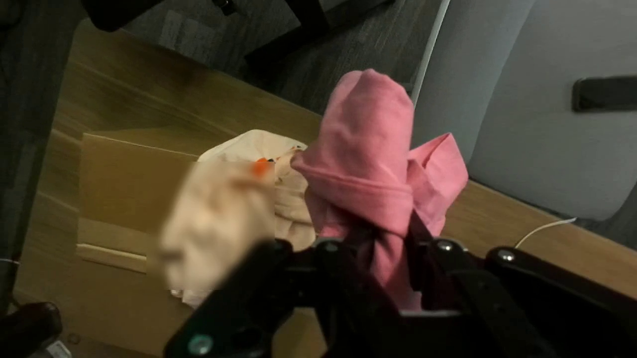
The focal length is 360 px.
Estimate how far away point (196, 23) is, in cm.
149.1
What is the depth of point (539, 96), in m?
0.86
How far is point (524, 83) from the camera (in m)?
0.86
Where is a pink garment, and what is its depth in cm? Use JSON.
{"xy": [376, 182], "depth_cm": 14.0}
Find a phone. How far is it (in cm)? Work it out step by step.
Location: (602, 93)
Edge pixels: (604, 77), (605, 111)
Size in pixels = sqrt((605 - 604)**2 + (111 - 77)**2) = 34 px
Actual size ~ 7.6 cm
Distance from the camera = focal length * actual size / size in pixels = 360 * 7.6 / 34 = 80.5 cm
